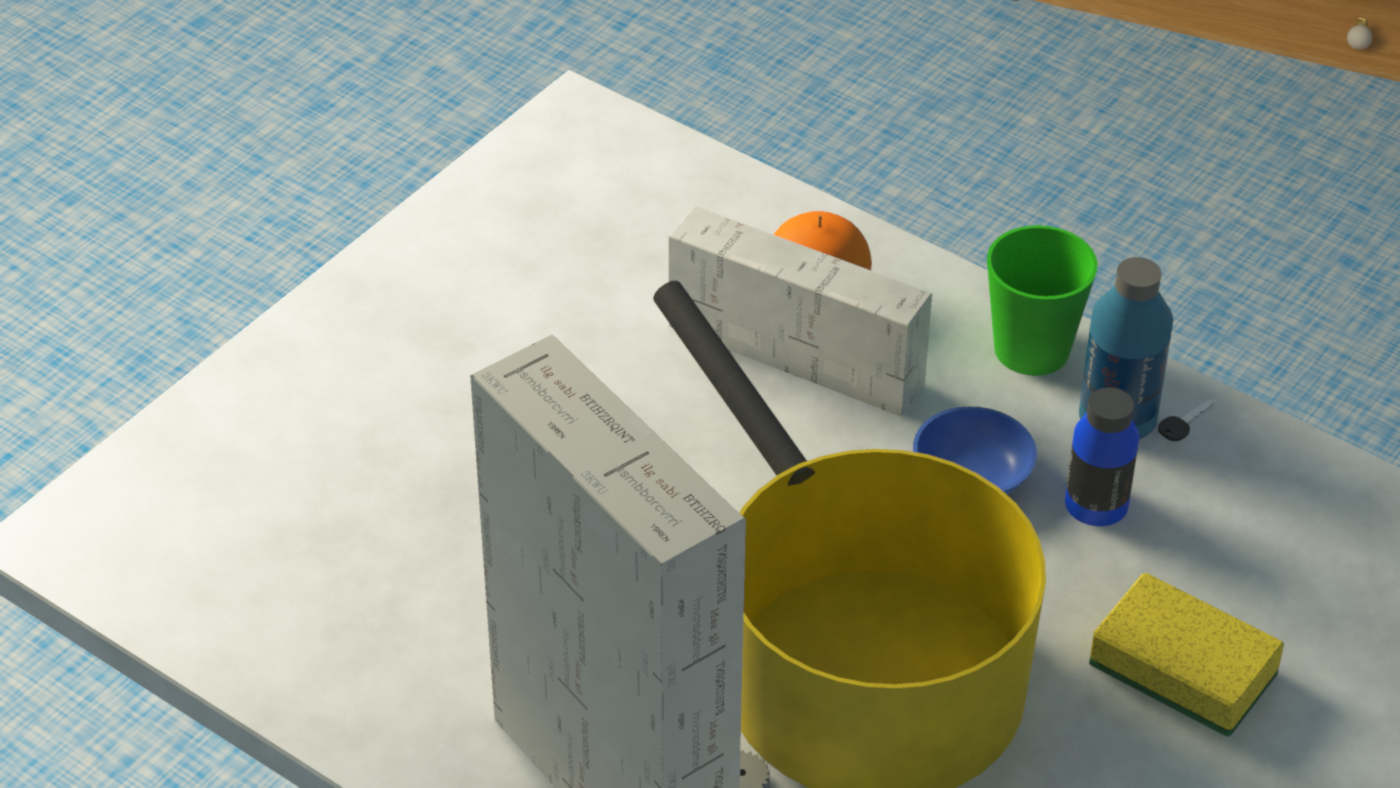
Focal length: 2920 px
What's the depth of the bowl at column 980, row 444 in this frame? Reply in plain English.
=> Somewhere near 204 centimetres.
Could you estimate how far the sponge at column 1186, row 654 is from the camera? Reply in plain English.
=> It's roughly 187 centimetres from the lens.
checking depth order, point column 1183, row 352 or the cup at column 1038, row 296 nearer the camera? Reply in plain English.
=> The cup at column 1038, row 296, I think.
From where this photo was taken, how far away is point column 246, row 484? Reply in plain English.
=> Depth: 202 centimetres.
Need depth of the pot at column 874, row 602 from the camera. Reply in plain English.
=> Around 194 centimetres.
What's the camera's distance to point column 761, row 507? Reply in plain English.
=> About 187 centimetres from the camera.
